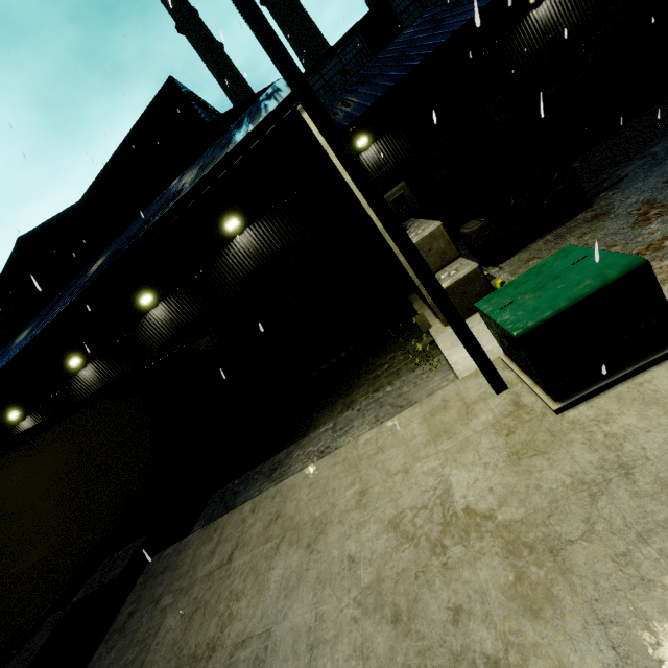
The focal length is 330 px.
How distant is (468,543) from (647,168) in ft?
30.0

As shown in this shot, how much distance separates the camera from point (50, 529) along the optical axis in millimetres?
6160

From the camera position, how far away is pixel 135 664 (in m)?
4.81

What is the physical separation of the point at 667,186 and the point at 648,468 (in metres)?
6.51

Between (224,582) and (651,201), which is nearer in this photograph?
(224,582)

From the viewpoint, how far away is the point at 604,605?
2.28 meters

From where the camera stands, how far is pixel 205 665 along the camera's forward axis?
401cm

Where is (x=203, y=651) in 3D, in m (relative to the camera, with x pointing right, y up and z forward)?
(-1.65, -3.99, 4.20)

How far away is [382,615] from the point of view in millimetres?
3162

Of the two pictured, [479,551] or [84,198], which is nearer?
[479,551]

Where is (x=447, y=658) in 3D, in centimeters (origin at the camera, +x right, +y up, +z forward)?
(88, -251, 259)

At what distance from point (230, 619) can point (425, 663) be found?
2892 mm

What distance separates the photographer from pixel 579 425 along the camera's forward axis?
3439 millimetres

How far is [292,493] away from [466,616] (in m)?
3.56

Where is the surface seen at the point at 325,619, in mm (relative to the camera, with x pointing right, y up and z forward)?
(-93, -2991, 3500)

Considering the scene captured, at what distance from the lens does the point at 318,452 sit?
24.7 feet

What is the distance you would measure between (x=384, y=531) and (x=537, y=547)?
1.66 metres

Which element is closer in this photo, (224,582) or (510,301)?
(510,301)

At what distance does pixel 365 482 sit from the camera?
4.80m

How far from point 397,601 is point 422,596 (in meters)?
0.27

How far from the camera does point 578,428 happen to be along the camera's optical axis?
342cm

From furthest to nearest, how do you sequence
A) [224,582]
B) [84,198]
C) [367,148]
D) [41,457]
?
[367,148] → [84,198] → [41,457] → [224,582]

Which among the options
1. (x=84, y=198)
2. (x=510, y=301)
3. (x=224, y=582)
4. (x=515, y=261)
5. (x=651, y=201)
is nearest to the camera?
(x=510, y=301)
